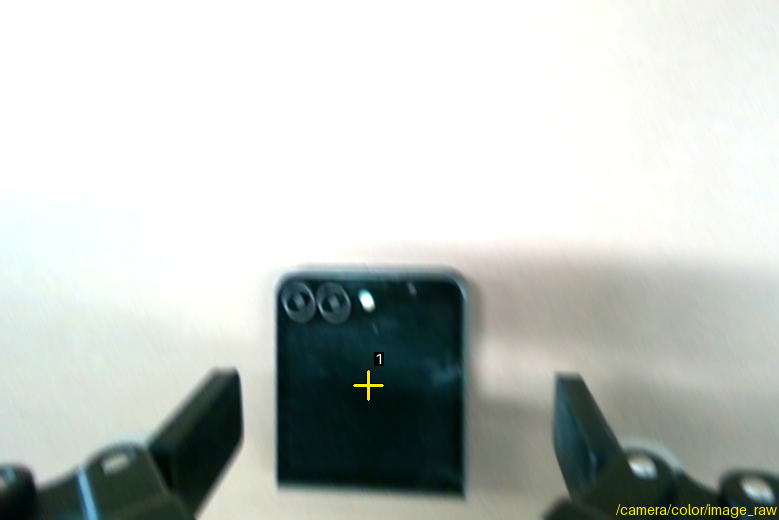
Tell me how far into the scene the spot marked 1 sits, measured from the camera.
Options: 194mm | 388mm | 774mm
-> 194mm
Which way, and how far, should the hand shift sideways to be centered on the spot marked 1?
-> 14mm left.
